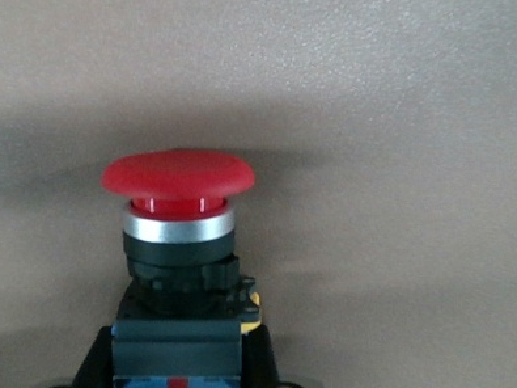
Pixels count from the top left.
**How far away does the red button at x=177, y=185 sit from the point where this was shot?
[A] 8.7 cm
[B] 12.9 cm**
B

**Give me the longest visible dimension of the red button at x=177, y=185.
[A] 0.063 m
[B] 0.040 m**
B

